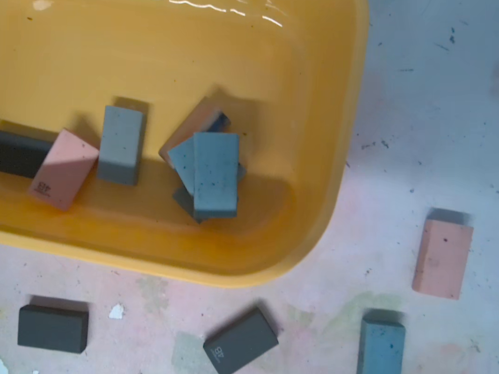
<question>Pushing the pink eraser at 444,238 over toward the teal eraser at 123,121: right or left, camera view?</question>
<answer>left</answer>
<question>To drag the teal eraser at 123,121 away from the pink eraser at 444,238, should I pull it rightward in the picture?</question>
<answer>no</answer>
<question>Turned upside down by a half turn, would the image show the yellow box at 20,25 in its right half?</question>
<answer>yes</answer>
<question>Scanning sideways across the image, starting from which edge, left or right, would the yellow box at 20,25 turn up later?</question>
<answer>right</answer>
